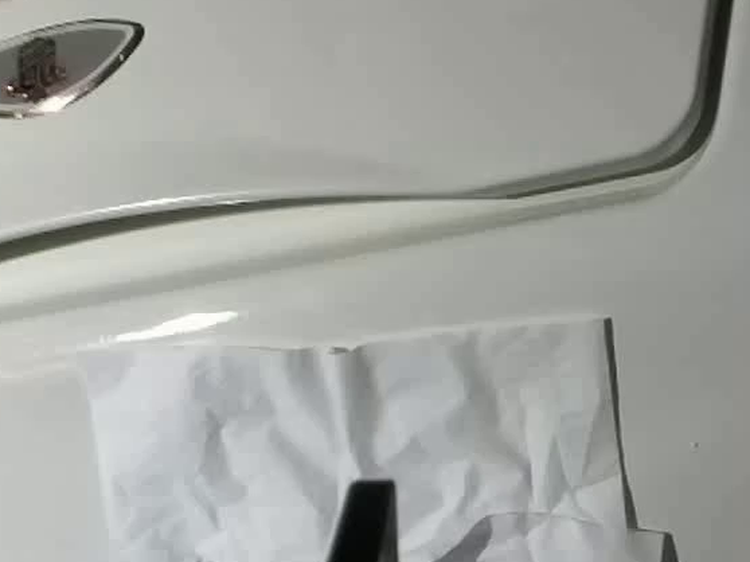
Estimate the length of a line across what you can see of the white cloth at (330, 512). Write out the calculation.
Physical size ≈ 21.8 cm
Opposite edges: (107, 525), (624, 496)
Size in pixels = sqrt((624 - 107)^2 + (525 - 496)^2) = 518 px
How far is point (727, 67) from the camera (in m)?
0.325
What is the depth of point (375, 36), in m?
0.358
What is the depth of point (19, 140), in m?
0.399
